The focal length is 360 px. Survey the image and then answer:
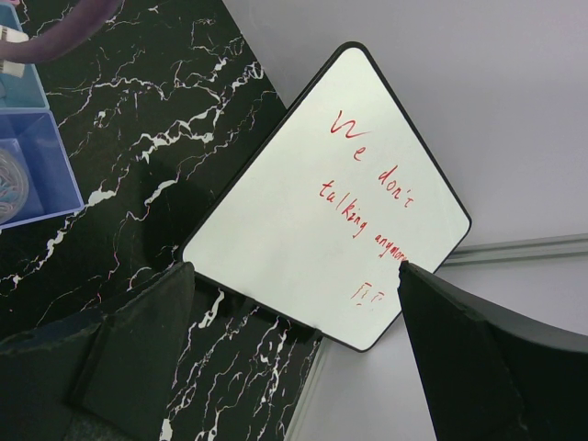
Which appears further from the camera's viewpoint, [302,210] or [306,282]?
[306,282]

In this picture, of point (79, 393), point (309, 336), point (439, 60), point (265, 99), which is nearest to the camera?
point (79, 393)

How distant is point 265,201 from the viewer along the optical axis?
39.1cm

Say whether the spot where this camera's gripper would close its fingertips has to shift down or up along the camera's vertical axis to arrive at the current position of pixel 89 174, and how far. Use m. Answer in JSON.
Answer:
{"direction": "up", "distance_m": 0.067}

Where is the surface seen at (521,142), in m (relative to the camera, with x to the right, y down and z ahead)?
(0.313, -0.114, 0.498)

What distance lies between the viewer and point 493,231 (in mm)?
619

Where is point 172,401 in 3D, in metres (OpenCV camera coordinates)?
(-0.130, 0.184, 0.370)

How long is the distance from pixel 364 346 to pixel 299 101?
43.9cm

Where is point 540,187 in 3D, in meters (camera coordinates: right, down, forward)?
(0.362, -0.054, 0.531)

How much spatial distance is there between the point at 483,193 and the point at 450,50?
23.5 centimetres

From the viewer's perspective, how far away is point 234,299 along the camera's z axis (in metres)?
0.444

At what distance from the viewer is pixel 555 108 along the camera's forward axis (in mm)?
452

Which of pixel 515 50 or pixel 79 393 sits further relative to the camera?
pixel 515 50

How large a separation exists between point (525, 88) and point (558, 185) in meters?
0.161

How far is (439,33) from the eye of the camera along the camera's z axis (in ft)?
1.462

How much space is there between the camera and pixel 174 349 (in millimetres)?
126

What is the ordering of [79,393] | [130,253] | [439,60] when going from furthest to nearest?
[439,60]
[130,253]
[79,393]

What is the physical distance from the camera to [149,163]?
1.284 ft

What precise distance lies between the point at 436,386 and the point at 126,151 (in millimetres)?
366

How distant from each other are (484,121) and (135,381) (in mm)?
537

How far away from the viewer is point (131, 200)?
370 mm

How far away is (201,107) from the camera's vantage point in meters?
0.461

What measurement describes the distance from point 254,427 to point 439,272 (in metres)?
0.424

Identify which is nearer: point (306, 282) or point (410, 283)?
point (410, 283)

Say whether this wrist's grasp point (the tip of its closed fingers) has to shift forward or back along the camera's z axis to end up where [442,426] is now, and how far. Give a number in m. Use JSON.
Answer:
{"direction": "back", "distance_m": 0.046}

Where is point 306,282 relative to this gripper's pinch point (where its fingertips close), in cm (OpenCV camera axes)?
(1.3, 5.8, 32.9)

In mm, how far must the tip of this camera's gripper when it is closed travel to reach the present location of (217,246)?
252
